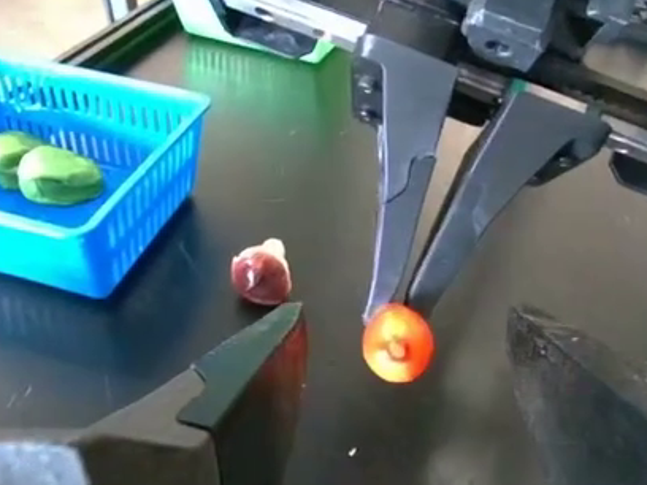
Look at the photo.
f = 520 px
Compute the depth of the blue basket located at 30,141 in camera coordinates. 29.1 centimeters
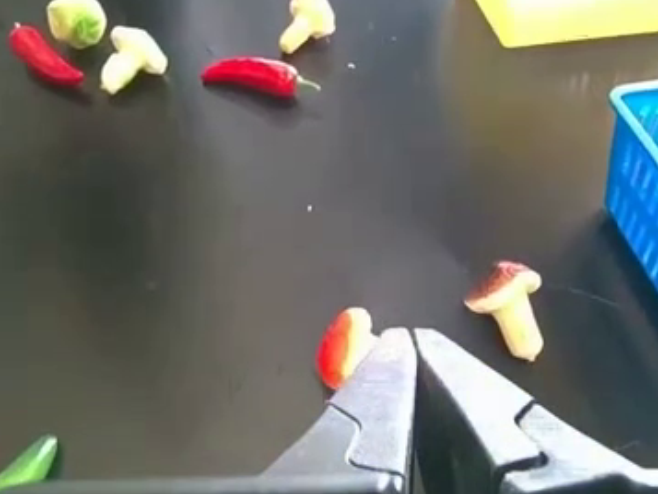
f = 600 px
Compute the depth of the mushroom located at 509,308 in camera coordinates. 21.7 centimeters
